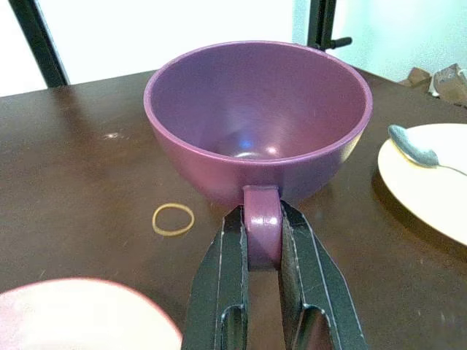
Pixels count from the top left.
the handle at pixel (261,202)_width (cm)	1.1
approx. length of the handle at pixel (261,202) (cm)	2.7
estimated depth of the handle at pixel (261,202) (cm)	9.7
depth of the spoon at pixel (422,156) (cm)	32.1
